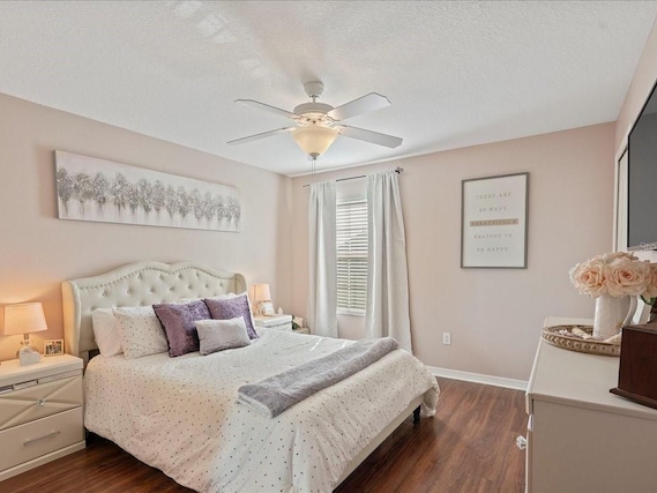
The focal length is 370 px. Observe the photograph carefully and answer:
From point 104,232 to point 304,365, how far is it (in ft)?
7.19

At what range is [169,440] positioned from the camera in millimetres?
2189

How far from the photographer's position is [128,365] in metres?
2.63

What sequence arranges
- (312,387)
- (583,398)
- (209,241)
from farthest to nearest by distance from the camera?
1. (209,241)
2. (312,387)
3. (583,398)

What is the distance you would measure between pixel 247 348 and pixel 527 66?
2879 millimetres

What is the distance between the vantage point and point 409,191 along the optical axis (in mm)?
4420

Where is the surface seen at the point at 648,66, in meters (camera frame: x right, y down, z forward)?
(1.74, -0.98, 2.01)

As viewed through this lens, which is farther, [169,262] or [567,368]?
[169,262]

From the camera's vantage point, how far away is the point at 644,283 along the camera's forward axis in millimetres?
1341

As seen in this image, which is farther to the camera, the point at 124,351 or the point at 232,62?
the point at 124,351

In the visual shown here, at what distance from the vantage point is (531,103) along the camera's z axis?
288cm

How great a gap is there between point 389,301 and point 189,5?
352cm

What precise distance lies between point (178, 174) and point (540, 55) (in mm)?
3323

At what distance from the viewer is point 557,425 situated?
1013 mm

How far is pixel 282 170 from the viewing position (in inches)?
198

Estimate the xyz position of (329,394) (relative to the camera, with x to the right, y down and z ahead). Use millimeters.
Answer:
(6, 847, 2107)

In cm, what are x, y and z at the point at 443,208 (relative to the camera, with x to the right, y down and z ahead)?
(131, -43, 419)

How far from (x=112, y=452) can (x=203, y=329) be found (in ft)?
3.39

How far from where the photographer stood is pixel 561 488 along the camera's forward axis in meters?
0.99

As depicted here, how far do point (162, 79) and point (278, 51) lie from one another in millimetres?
886

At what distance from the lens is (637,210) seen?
1.61 meters

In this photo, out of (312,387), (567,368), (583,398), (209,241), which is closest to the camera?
(583,398)

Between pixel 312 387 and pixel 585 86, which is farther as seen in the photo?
pixel 585 86
